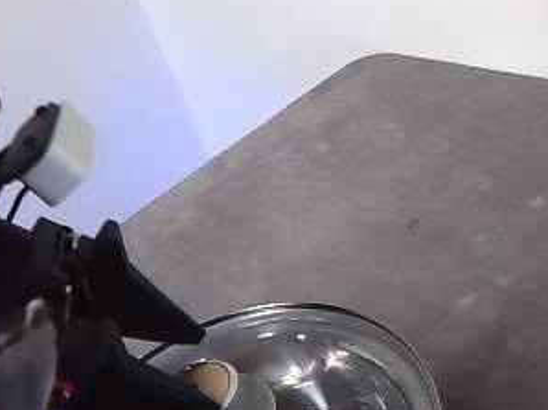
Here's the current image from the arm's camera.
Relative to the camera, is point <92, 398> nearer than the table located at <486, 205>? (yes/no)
yes

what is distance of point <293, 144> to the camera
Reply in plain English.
1.001m, roughly.

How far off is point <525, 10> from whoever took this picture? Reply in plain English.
About 0.901m from the camera.

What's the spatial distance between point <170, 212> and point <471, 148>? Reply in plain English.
My estimate is 0.351m.

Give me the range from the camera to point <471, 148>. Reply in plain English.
The depth is 0.870m.

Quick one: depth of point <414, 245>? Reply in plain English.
The camera is 0.775m from point <414, 245>.

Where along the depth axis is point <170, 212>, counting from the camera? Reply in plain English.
Point <170, 212> sits about 0.966m away.

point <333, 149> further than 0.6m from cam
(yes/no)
yes

